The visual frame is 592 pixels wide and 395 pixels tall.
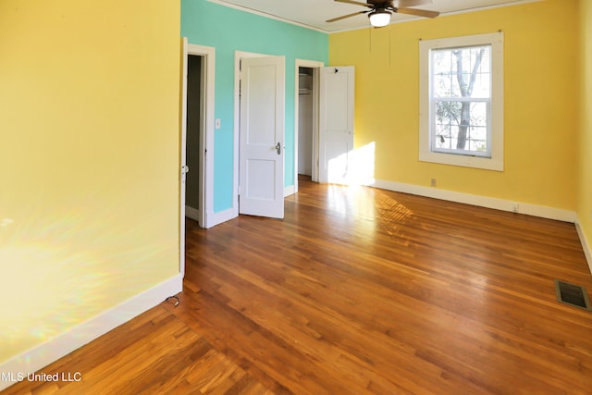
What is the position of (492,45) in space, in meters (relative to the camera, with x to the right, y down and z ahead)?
(2.73, -2.11, 4.80)

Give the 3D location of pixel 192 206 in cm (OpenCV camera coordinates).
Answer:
(-136, 12, 457)

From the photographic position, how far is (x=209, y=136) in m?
4.18

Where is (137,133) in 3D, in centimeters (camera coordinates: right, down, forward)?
(-106, -43, 231)

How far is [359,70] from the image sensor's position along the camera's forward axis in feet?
20.5

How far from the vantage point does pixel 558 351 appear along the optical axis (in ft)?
6.72

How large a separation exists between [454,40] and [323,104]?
2.39 meters

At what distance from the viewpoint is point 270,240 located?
3.84 m

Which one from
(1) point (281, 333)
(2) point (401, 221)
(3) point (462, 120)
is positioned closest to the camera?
(1) point (281, 333)

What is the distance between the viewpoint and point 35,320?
1877 millimetres

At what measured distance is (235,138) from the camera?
4551 mm

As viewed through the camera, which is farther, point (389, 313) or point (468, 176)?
point (468, 176)

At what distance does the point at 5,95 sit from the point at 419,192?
546cm

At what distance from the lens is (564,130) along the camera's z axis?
4363 millimetres

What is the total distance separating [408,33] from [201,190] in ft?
13.5

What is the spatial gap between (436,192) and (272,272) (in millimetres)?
3681

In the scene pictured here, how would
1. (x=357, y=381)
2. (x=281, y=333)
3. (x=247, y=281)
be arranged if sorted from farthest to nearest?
(x=247, y=281)
(x=281, y=333)
(x=357, y=381)

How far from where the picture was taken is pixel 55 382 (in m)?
1.80

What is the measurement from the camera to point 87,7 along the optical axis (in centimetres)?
197

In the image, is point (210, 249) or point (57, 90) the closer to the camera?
point (57, 90)

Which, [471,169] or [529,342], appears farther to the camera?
[471,169]

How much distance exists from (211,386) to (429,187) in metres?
4.88

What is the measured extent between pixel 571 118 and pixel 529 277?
257cm
